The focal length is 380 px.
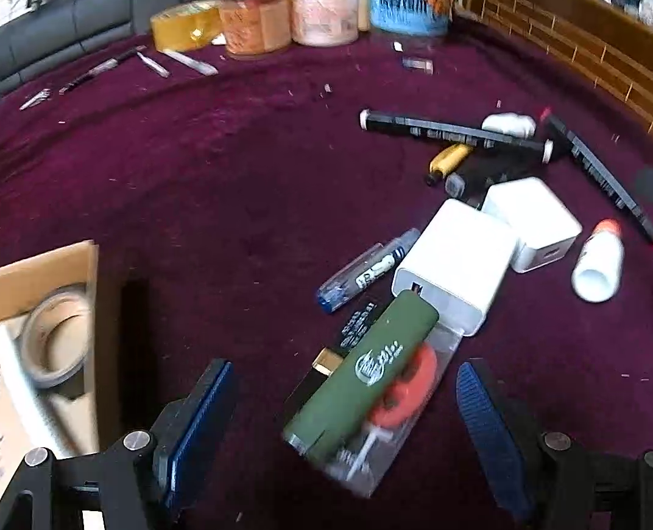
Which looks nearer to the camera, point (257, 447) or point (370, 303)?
point (257, 447)

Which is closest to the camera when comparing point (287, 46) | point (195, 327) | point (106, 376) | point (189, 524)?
point (189, 524)

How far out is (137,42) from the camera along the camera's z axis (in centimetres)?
44.5

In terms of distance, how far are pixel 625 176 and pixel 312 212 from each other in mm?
282

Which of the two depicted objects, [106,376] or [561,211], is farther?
[561,211]

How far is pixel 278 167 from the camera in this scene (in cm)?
24.6

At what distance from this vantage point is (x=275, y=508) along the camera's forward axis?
0.407ft

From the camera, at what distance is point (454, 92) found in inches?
12.41

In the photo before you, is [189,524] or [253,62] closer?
[189,524]

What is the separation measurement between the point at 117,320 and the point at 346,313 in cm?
12.0

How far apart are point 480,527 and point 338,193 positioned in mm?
197

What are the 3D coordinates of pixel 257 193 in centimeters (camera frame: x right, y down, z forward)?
(-4.4, -4.5, 23.1)

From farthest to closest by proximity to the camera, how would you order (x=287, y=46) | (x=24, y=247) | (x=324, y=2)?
1. (x=287, y=46)
2. (x=324, y=2)
3. (x=24, y=247)

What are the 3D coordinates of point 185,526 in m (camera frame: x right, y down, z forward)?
(-0.059, 0.106, 0.117)

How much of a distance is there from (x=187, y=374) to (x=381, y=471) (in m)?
0.096

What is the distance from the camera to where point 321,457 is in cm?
11.6

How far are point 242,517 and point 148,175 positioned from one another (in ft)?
0.752

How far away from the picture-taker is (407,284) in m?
0.164

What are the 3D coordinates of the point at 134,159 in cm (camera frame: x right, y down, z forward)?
(-15.3, -8.4, 26.1)

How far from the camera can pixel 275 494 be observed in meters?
0.128

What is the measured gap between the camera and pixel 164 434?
7.4 cm

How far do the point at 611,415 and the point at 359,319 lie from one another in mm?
141

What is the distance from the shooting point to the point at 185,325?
0.175 metres
